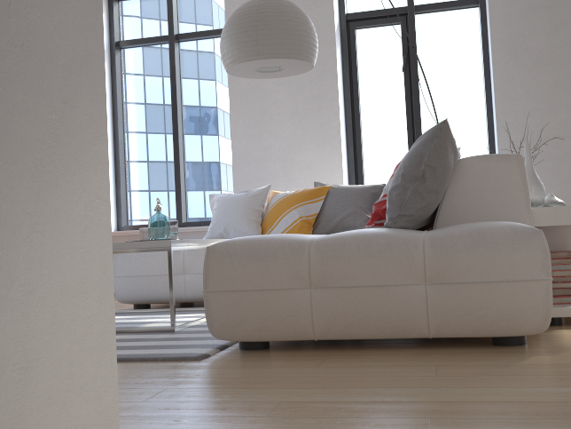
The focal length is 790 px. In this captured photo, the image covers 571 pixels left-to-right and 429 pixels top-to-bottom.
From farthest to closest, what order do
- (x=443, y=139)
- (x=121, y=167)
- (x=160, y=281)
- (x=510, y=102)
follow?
(x=121, y=167) → (x=510, y=102) → (x=160, y=281) → (x=443, y=139)

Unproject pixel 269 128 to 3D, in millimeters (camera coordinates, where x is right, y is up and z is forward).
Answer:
(-140, 770, 7031)

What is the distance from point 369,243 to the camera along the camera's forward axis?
285 cm

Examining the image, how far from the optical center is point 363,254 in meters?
2.84

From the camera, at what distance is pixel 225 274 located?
2.93 metres

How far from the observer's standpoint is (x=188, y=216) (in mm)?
7656

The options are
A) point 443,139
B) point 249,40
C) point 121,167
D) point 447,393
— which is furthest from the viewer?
point 121,167

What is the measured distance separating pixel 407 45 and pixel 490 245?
478 cm

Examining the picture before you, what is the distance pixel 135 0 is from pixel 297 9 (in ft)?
12.1

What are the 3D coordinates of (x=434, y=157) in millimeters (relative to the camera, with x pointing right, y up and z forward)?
(588, 224, 3121)

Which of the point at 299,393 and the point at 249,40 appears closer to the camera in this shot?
the point at 299,393

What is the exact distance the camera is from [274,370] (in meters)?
2.49

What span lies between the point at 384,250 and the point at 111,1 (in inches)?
229

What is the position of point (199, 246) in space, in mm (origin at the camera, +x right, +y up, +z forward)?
(-452, -168, 4136)

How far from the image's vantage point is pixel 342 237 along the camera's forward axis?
2903 millimetres

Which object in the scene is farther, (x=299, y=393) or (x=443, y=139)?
(x=443, y=139)

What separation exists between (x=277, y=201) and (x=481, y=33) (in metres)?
2.66

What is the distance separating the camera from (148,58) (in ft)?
25.6

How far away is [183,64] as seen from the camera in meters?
7.71

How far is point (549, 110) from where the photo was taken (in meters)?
6.54

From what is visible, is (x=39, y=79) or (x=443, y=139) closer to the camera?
(x=39, y=79)

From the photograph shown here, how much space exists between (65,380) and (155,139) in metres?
6.87

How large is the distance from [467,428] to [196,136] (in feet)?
20.6
